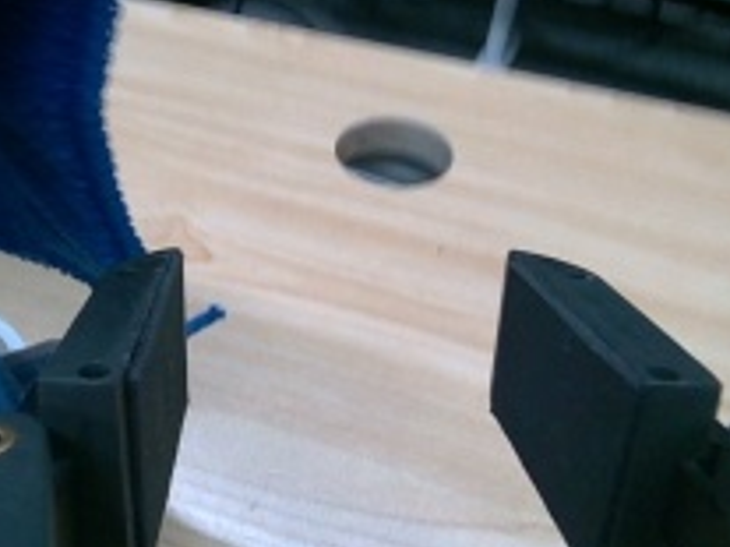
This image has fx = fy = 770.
1. Looking at this photo, what's the depth of the surface at x=111, y=457 (centimeters)?
7.0
2. Checking: how far is the surface at x=209, y=329 from my camera right now (centimeters)?
25.1
3. How far off is the surface at x=54, y=322 from whoever took this picture (centimeters)?
24.9
4. how about the surface at x=276, y=167, is it farther than 40 cm from the camera
Reply YES or NO.
NO
5. If I'm looking through this camera, how far away is the surface at x=470, y=315 (centimeters)?
26.5
6. Is the surface at x=707, y=86 more in the foreground than the surface at x=294, y=446? Reply YES or NO.
NO
7. how far the surface at x=470, y=315 from the surface at x=209, y=329
Answer in centimeters.
8.8
